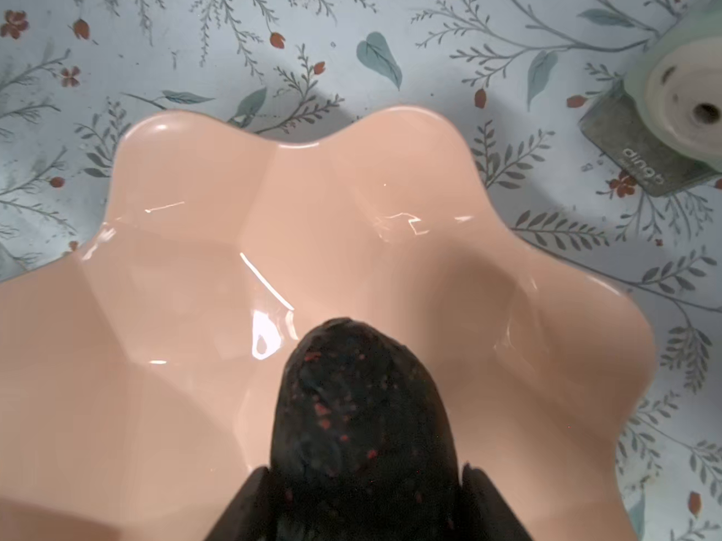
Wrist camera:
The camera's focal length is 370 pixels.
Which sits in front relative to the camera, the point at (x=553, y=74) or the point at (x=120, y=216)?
the point at (x=120, y=216)

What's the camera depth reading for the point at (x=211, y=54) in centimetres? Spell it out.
twenty-one centimetres

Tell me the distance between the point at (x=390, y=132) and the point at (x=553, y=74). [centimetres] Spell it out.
twelve centimetres

